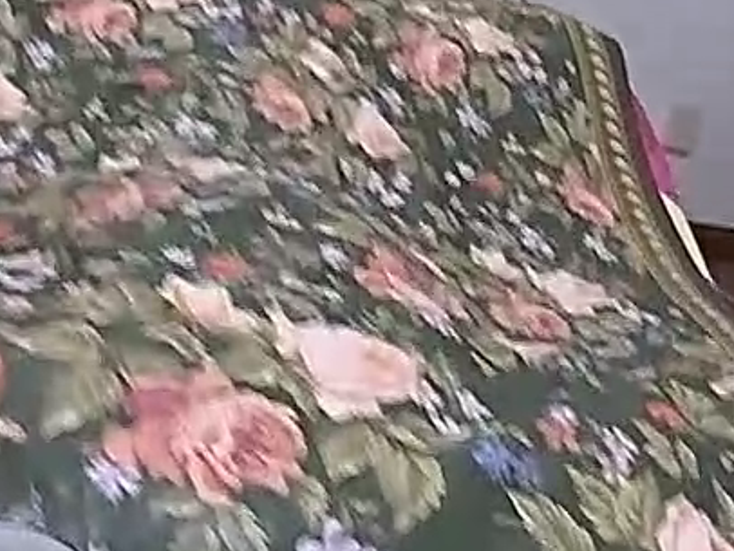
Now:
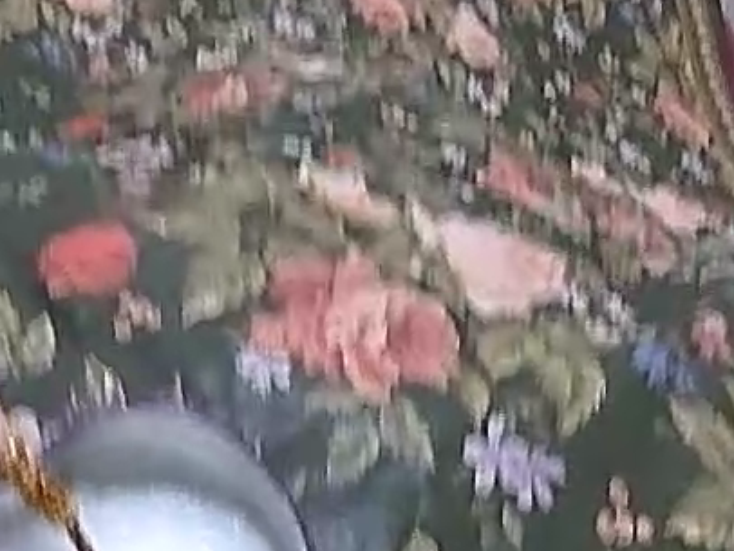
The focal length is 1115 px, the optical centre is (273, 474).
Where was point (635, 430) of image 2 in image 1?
[474, 523]
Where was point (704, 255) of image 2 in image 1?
[600, 335]
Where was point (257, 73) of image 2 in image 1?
[153, 178]
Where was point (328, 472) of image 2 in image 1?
out of view
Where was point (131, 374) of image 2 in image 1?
out of view
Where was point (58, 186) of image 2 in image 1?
out of view
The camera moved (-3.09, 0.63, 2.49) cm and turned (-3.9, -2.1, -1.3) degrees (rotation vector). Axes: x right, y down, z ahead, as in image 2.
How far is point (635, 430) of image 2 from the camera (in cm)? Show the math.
In image 1: (474, 523)
Lens distortion: too large to triangulate
Depth by eye ≈ 30.6 cm
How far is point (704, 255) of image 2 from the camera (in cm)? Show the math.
In image 1: (600, 335)
Lens distortion: too large to triangulate
Depth by eye ≈ 62.1 cm
